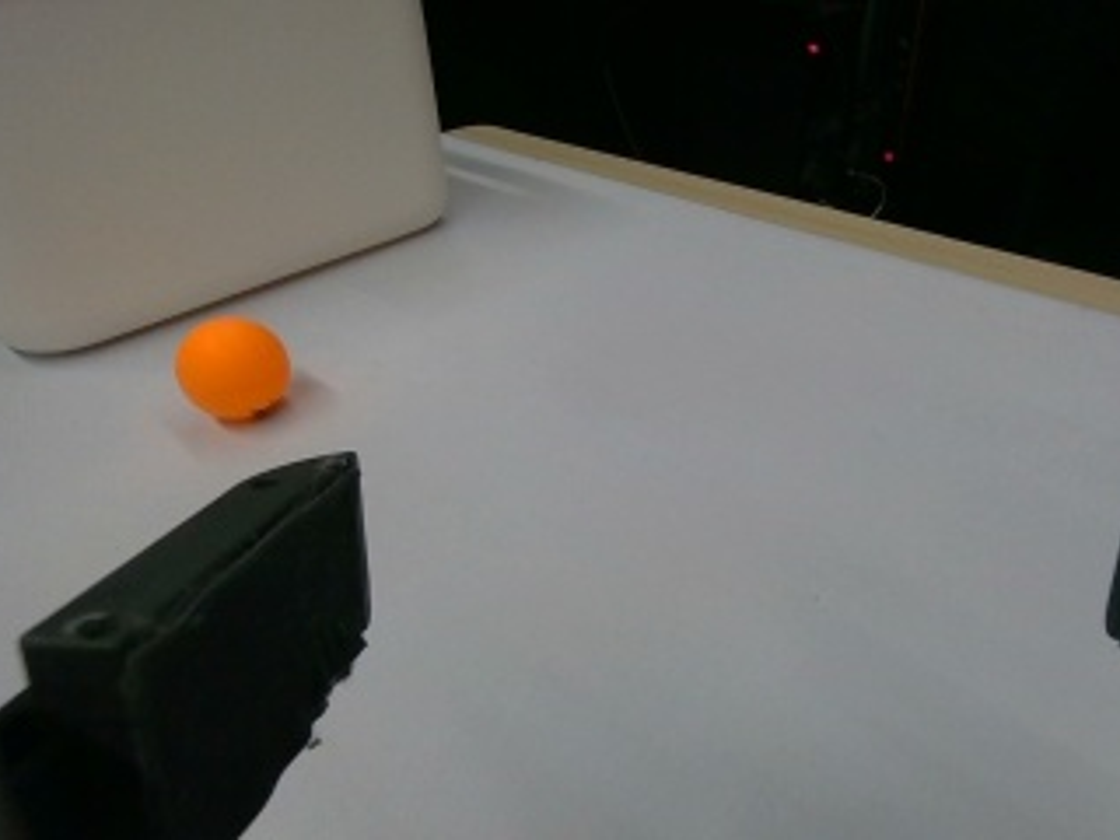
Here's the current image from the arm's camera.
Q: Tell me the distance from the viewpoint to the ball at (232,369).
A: 11.3 inches
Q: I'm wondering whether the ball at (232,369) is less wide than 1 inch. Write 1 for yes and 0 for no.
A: 0
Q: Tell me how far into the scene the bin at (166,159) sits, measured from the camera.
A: 13.4 inches
